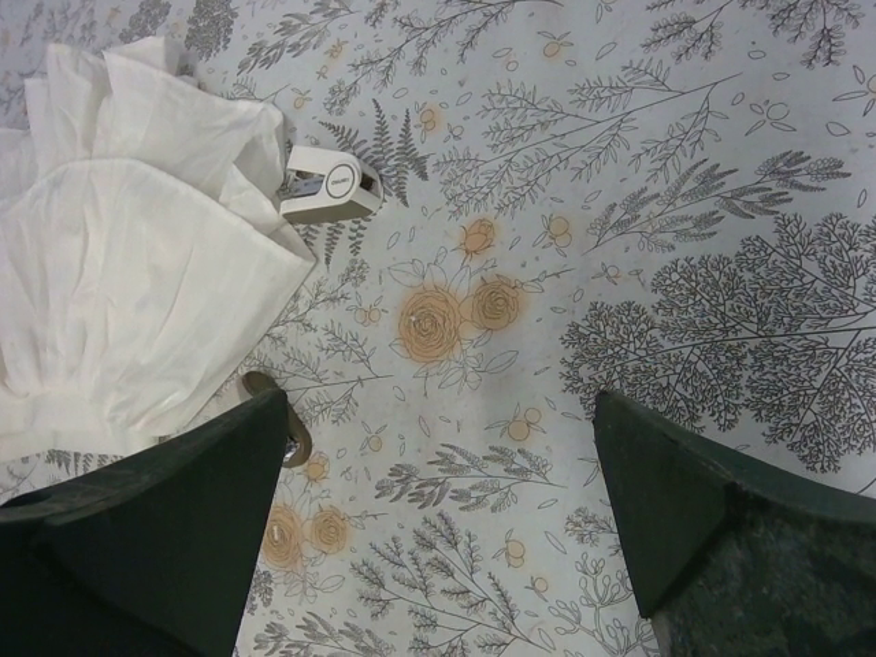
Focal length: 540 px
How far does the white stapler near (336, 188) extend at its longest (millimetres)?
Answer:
Probably 59 millimetres.
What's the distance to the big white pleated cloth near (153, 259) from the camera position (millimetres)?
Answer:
Roughly 359 millimetres from the viewpoint.
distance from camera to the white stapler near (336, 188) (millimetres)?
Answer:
Roughly 308 millimetres from the viewpoint.
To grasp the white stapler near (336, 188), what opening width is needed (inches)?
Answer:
About 1.6 inches.
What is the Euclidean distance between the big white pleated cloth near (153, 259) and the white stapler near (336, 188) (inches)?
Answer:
Roughly 5.8 inches.
